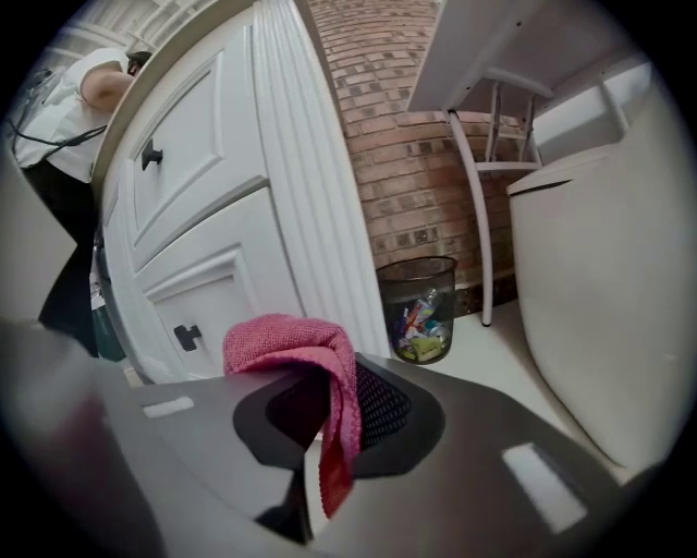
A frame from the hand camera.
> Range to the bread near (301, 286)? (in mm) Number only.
not visible
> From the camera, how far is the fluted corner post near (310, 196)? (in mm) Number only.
87
